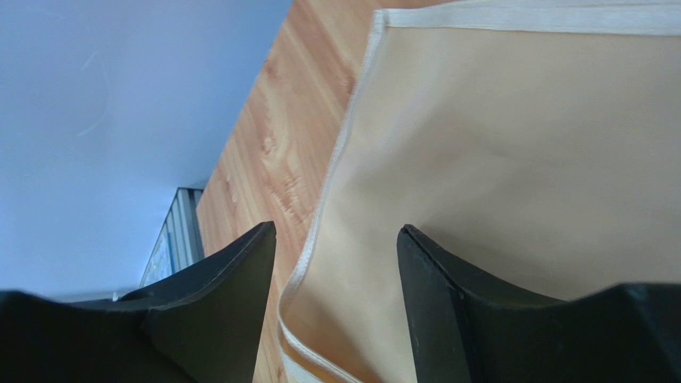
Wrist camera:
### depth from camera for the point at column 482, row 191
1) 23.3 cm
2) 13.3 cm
2) 13.3 cm

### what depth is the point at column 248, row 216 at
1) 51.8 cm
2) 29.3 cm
2) 29.3 cm

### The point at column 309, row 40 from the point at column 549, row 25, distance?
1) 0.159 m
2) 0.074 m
1) 0.159 m

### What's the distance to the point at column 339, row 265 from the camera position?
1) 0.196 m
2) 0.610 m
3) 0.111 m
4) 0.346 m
1) 0.196 m

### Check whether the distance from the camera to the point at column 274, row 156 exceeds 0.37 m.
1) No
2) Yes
1) No

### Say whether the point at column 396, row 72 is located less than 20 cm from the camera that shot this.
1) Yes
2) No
1) Yes

